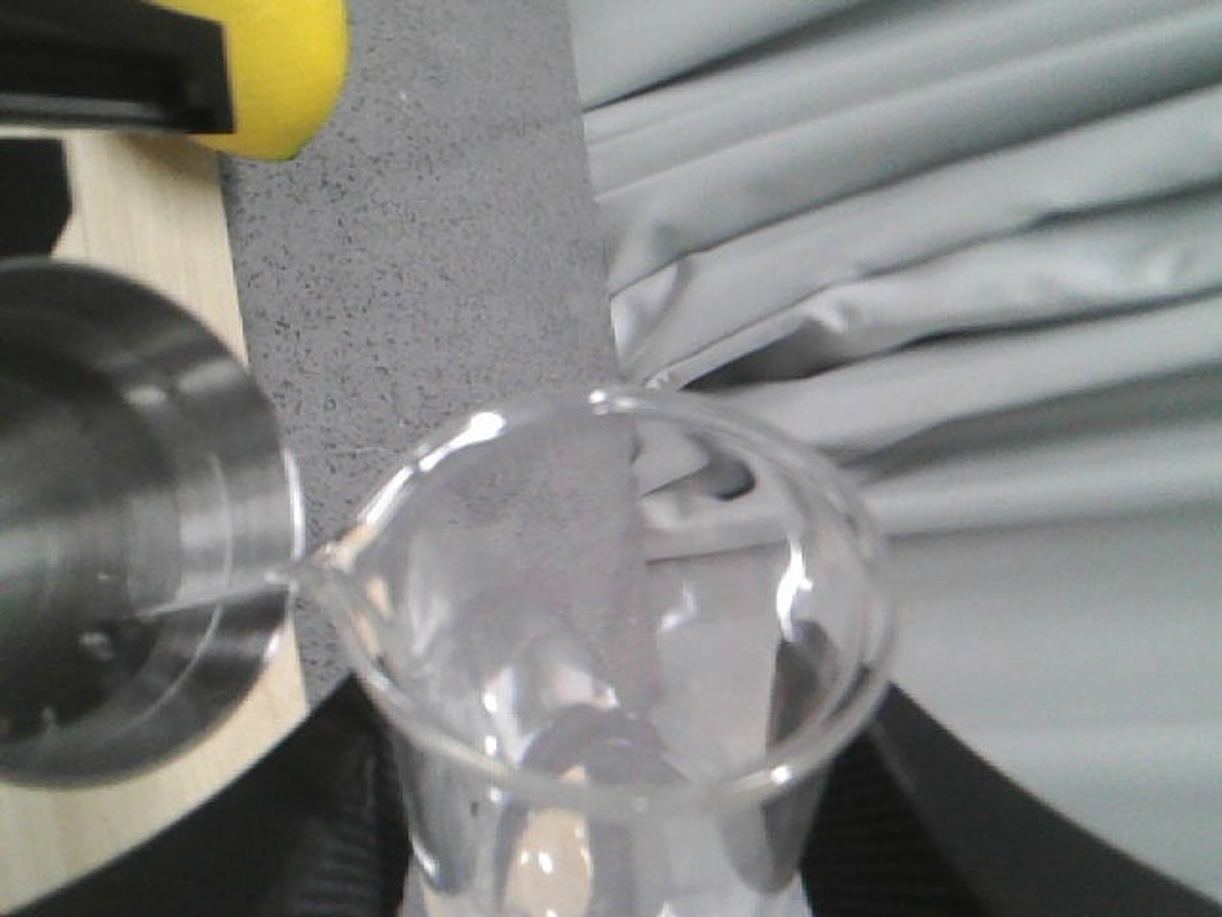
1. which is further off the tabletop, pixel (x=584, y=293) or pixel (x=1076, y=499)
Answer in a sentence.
It's pixel (x=1076, y=499).
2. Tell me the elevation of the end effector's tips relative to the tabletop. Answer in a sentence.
I'd estimate 18.0 cm.
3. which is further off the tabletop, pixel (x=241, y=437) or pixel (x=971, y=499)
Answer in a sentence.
It's pixel (x=971, y=499).
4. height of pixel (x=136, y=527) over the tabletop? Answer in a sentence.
Its height is 13.7 cm.
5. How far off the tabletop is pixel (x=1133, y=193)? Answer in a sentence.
It's 28.9 cm up.
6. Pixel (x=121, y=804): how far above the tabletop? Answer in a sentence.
It's 2.0 cm up.
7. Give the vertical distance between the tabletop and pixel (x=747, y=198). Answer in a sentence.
It's 9.7 cm up.
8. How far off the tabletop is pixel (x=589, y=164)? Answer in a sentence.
Its height is 0.0 cm.
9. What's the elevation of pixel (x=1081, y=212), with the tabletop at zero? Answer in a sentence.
It's 26.6 cm up.
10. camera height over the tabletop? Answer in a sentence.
It's 23.1 cm up.
